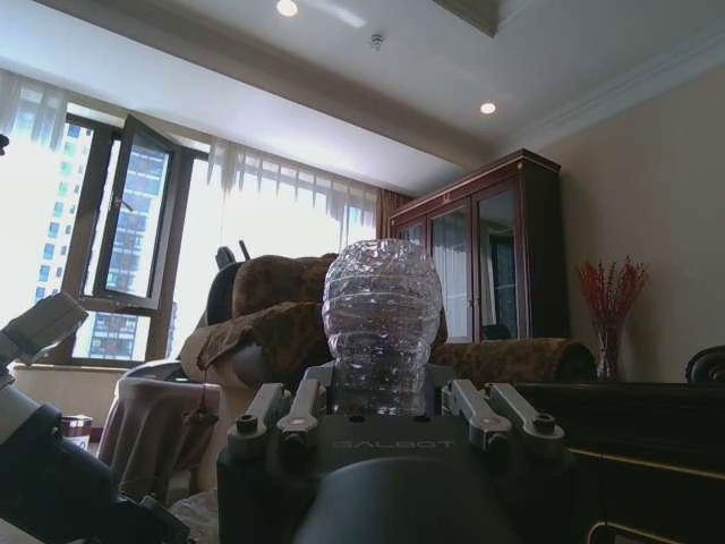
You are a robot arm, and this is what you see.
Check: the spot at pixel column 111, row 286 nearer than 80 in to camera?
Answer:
no
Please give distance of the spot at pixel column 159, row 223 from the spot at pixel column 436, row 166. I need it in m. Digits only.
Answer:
2.299
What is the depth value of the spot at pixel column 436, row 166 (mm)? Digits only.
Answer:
3774
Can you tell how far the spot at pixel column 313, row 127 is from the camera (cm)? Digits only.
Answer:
330.4
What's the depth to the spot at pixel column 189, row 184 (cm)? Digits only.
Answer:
361.6
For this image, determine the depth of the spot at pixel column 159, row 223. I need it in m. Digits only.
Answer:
3.417
